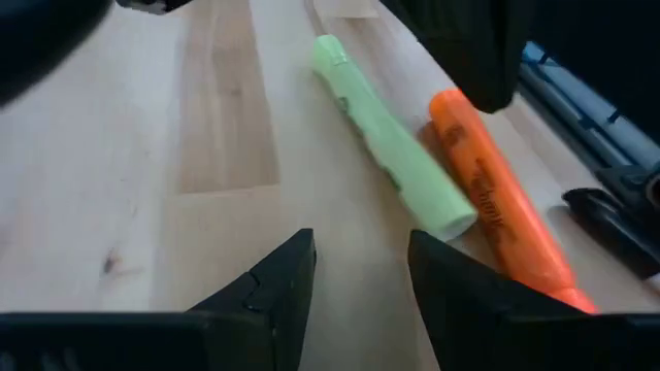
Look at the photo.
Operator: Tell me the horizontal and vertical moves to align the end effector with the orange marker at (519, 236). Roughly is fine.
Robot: 5 centimetres right, then 0 centimetres up
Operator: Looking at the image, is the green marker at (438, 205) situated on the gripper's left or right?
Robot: right
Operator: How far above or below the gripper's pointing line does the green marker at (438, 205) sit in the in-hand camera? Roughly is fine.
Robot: 1 centimetre up
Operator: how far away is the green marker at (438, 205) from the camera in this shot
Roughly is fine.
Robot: approximately 11 centimetres
